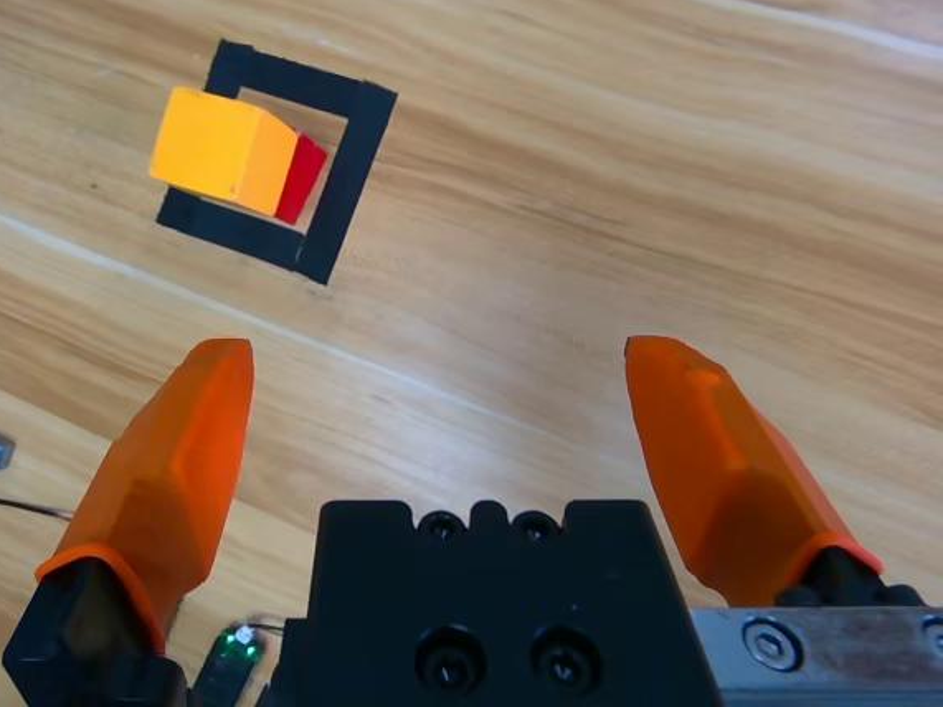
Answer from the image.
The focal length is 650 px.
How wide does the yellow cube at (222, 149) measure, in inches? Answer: 2.1 in
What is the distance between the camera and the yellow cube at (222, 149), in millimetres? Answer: 251 mm
